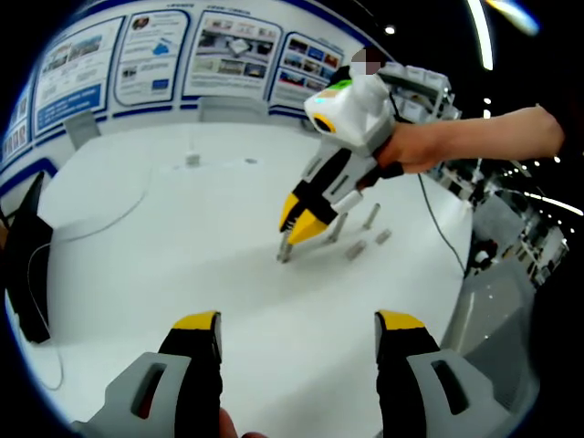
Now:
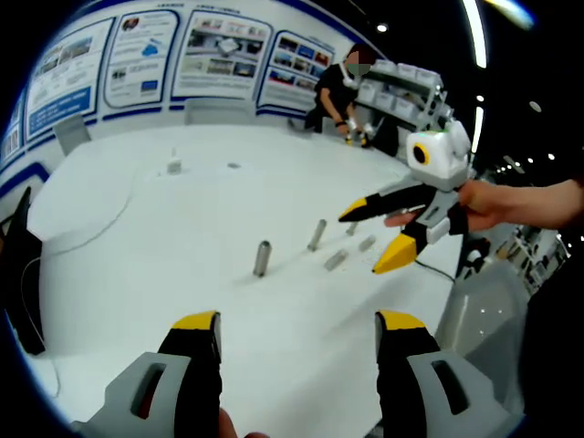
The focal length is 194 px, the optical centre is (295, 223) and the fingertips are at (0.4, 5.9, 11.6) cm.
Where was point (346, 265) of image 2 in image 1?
[364, 257]
